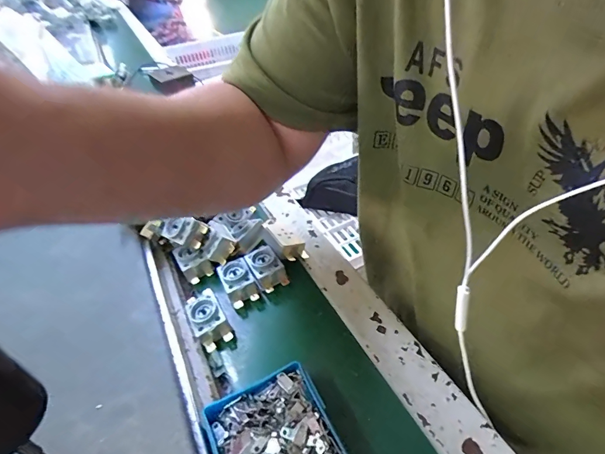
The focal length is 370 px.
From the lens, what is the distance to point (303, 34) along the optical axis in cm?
24.5

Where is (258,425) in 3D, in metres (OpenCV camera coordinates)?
(-0.027, 0.127, 0.240)

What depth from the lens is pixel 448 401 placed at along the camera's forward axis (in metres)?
0.248

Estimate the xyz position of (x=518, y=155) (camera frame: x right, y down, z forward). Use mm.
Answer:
(118, -39, 191)

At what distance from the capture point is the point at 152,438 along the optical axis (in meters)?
0.231

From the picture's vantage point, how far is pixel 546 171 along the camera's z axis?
0.594ft

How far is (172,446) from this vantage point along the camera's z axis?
0.742 feet

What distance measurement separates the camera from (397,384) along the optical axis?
26.1 centimetres

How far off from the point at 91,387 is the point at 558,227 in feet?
0.999

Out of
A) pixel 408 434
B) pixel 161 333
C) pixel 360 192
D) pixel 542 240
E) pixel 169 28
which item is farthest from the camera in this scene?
pixel 169 28

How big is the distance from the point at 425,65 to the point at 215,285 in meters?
0.259

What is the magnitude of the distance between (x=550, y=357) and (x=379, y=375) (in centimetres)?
11.4

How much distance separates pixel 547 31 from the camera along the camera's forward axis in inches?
6.03

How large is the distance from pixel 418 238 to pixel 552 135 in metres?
0.124

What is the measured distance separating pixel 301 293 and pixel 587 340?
216 millimetres

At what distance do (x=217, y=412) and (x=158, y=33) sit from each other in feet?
6.282

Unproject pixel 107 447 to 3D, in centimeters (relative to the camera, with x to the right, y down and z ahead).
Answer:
(-11.5, 13.1, 23.0)

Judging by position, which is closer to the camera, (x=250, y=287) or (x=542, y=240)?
(x=542, y=240)

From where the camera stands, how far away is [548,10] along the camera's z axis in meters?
0.151

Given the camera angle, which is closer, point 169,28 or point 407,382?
point 407,382

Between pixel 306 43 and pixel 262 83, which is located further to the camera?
pixel 262 83

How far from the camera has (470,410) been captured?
0.790 ft

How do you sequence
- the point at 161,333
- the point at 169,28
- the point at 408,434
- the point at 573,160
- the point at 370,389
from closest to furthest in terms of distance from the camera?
1. the point at 573,160
2. the point at 408,434
3. the point at 370,389
4. the point at 161,333
5. the point at 169,28
